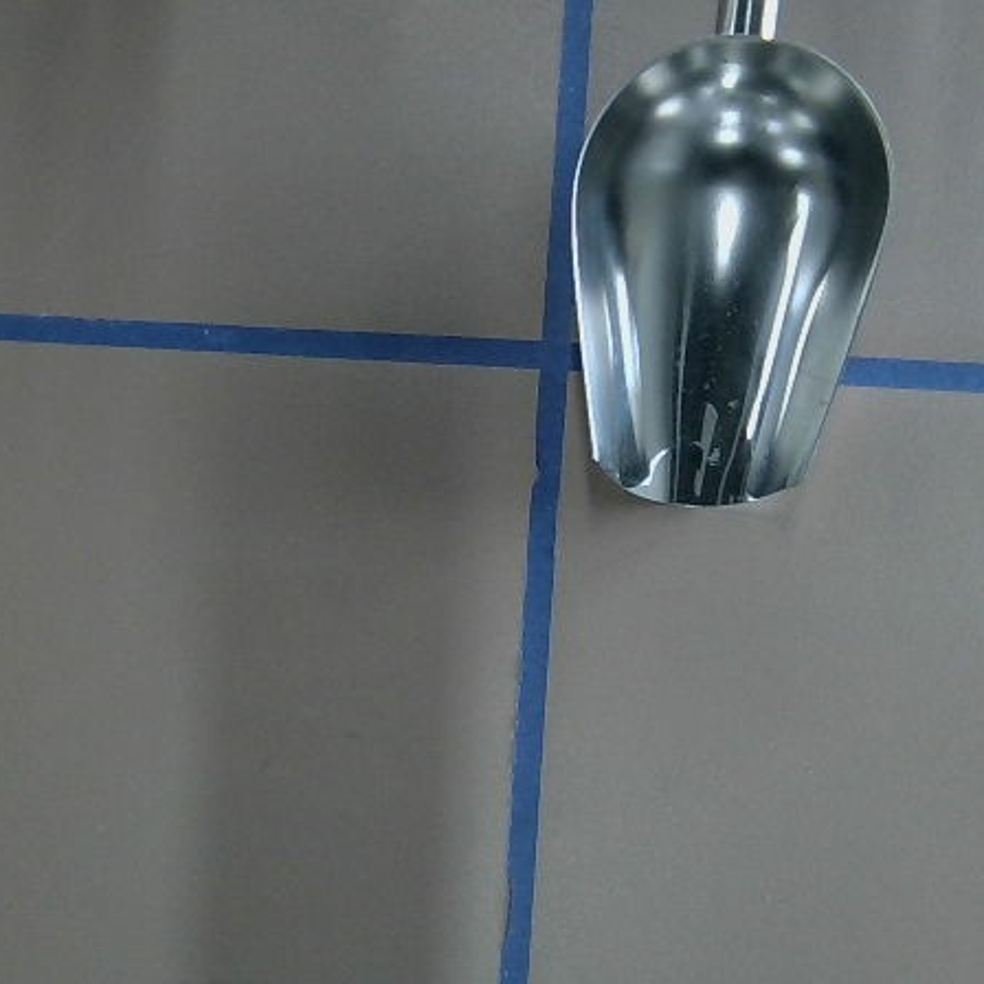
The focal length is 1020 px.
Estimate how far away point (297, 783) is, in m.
0.361
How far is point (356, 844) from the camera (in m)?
0.359
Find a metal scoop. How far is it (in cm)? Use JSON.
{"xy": [730, 205], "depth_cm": 31.8}
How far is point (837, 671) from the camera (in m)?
0.347
